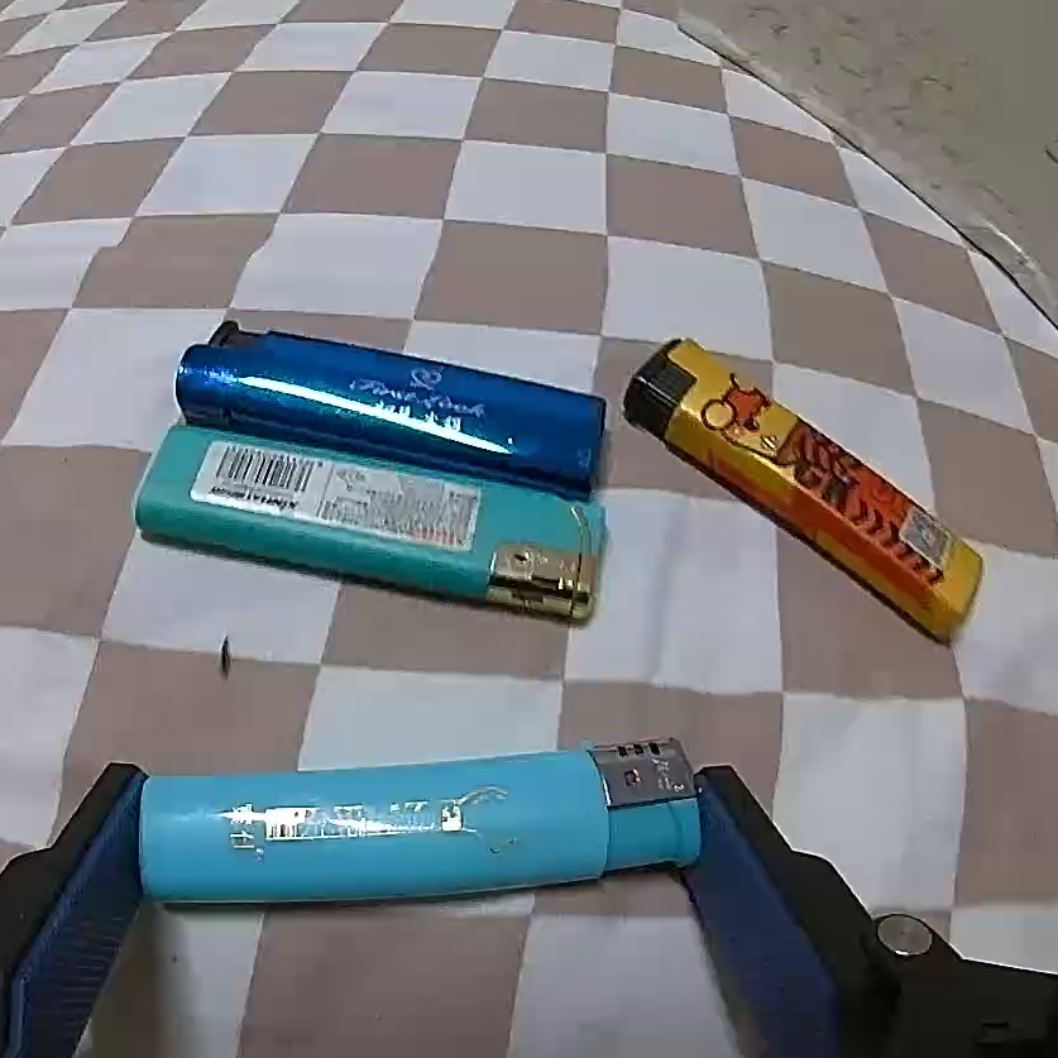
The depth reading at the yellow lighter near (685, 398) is 0.14 m.
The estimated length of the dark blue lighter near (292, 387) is 0.08 m.
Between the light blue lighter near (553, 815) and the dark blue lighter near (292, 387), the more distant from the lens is the dark blue lighter.
